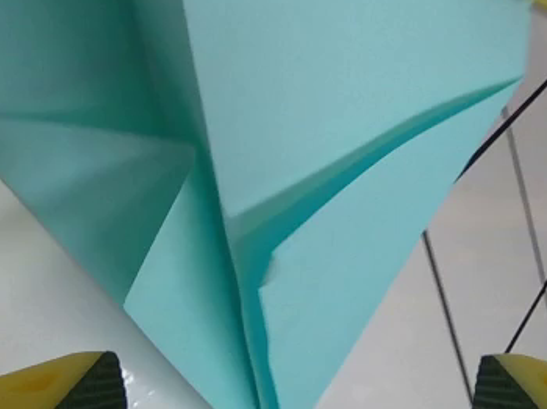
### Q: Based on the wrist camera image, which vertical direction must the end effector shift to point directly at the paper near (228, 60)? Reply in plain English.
Go up.

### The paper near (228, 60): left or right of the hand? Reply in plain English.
Left, judging by the image.

